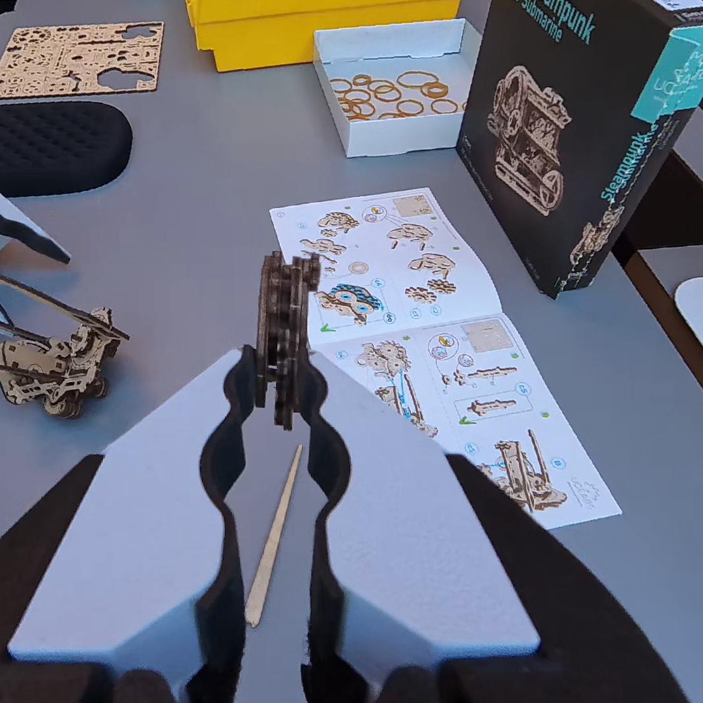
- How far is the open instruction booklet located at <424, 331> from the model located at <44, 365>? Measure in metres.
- ~0.244 m.
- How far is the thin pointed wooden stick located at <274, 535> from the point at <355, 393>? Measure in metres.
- ~0.189 m.
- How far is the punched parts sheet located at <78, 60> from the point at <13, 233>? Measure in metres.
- ~0.341 m.
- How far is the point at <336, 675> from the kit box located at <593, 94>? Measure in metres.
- ~0.344 m.
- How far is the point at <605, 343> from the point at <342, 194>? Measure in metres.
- ~0.239 m.
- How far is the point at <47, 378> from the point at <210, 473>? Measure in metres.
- ~0.246 m.
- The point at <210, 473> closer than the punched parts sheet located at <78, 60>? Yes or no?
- Yes.
